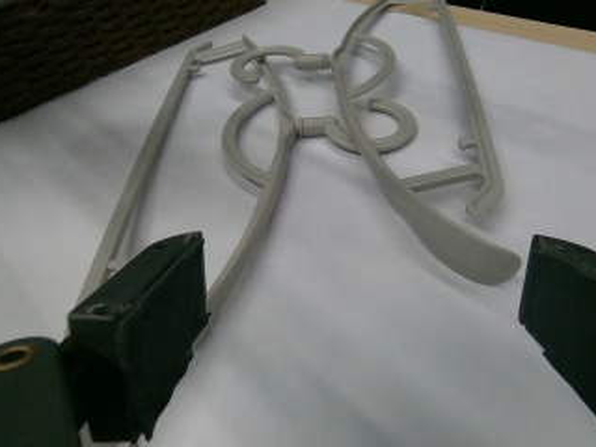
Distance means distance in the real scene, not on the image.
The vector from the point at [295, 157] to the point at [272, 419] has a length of 6.6 in.
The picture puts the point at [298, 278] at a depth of 8.1 in.
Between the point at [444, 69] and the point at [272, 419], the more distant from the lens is the point at [444, 69].
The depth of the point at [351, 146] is 10.5 in.
